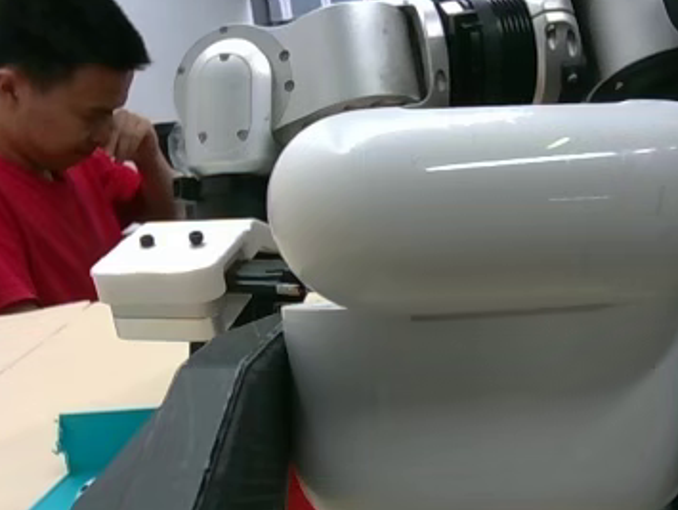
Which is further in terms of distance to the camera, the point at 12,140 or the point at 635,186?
the point at 12,140

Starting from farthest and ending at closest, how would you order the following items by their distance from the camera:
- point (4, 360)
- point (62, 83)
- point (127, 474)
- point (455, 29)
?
point (62, 83)
point (4, 360)
point (455, 29)
point (127, 474)

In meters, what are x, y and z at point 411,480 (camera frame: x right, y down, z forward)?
(0.008, 0.026, 0.087)

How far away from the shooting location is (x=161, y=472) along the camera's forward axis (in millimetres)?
66

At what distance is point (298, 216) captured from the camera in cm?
8.0

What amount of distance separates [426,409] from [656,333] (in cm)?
2.8

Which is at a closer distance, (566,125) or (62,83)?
(566,125)

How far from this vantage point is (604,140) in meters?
0.077

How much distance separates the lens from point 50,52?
3.342 feet

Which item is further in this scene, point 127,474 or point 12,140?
point 12,140

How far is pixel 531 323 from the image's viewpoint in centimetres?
8.4

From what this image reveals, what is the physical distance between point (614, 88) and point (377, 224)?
307 mm

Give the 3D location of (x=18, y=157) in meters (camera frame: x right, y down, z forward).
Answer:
(-0.448, -0.136, 1.107)

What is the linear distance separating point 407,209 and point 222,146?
0.254 meters

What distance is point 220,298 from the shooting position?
263 mm

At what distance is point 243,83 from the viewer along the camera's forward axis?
0.323m

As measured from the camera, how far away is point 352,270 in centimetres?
7.9

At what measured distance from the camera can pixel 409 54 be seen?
12.63 inches

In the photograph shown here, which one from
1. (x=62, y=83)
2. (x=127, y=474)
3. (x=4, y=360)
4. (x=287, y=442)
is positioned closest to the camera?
(x=127, y=474)

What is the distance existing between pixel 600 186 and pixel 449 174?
1.5 cm

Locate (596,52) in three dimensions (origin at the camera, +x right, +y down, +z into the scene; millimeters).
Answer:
(120, -95, 347)

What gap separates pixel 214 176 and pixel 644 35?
0.657 feet

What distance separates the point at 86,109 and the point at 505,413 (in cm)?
106.1
